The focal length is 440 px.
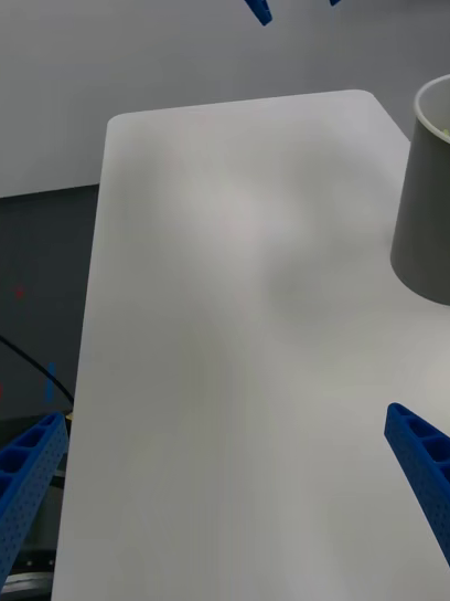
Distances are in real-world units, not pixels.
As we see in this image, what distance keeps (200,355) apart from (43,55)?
1459 mm

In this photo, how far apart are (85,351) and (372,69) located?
1.84 m

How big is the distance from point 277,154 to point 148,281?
0.37 meters

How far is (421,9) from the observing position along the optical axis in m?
1.66

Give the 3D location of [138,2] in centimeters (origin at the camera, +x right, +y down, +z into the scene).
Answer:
(-28.9, -99.1, 141.8)

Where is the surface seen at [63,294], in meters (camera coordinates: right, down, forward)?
(-0.588, -0.022, 1.581)

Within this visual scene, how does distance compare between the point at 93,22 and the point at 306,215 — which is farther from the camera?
the point at 93,22

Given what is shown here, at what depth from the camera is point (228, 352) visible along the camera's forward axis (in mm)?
507

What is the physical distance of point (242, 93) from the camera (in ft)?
5.79

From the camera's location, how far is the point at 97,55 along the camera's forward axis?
1.52m

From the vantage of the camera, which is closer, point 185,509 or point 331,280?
point 185,509

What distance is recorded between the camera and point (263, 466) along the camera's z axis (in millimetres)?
421

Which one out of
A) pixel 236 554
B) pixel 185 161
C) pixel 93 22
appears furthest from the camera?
pixel 93 22

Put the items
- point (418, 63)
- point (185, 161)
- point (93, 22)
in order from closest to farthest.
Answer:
point (185, 161) < point (93, 22) < point (418, 63)

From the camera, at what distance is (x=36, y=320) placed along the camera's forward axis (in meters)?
1.52

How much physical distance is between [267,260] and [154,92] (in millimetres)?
1346

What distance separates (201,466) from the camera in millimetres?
419

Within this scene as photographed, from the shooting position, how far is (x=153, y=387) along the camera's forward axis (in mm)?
475

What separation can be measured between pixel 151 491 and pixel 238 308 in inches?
9.34

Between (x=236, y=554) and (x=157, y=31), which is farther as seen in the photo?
(x=157, y=31)

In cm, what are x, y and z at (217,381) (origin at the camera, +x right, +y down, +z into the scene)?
(-0.8, 9.0, 48.3)

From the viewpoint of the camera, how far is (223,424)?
0.45m

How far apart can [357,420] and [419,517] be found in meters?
0.10
